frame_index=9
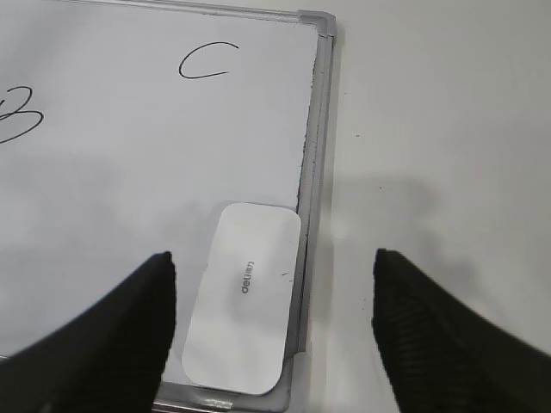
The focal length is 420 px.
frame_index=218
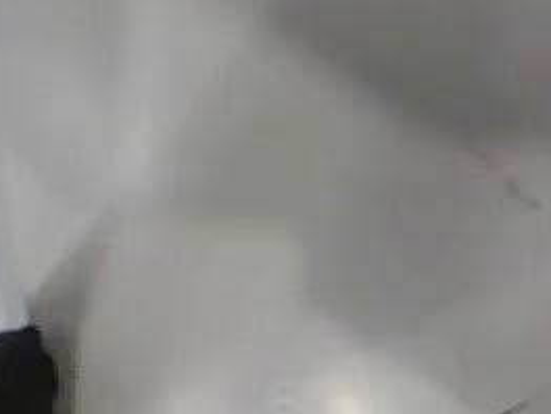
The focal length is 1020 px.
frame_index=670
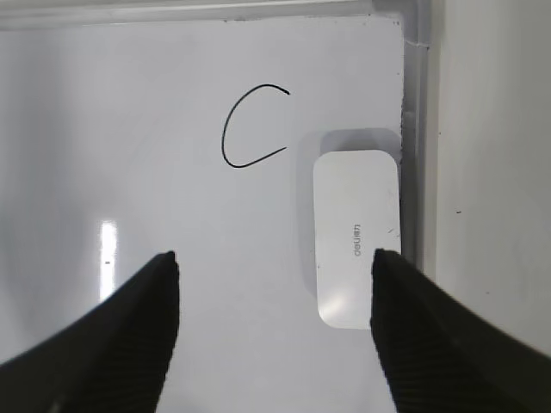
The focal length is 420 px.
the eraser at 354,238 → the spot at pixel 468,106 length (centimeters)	13.2
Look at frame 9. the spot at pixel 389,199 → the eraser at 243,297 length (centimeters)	17.0
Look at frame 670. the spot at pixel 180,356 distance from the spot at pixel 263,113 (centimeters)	21.8
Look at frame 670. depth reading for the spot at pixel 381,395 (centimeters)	33.3
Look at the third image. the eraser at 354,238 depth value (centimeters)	32.9
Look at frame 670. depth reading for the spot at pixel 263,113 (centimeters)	34.3
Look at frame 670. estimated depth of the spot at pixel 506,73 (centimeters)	31.6
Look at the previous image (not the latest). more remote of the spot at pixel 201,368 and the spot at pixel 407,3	spot at pixel 201,368
